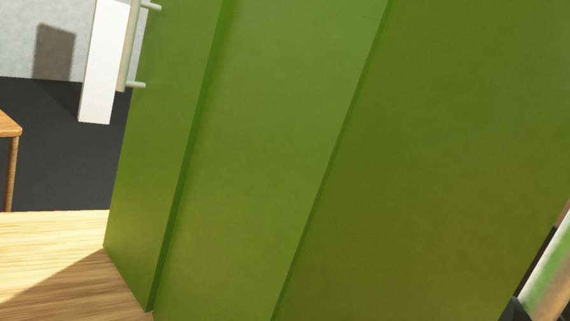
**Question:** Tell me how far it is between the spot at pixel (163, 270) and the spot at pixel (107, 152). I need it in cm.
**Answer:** Straight line: 239.9 cm.

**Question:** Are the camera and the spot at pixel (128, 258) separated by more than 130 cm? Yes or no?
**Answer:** no

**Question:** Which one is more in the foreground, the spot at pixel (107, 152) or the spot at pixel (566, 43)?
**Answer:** The spot at pixel (566, 43).

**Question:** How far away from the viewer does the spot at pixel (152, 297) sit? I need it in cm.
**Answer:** I'd say 52.5 cm.

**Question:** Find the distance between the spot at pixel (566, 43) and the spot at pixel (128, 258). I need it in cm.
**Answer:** Just about 54.6 cm.

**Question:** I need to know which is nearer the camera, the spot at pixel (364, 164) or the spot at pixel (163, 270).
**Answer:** It looks like the spot at pixel (364, 164) is nearer.

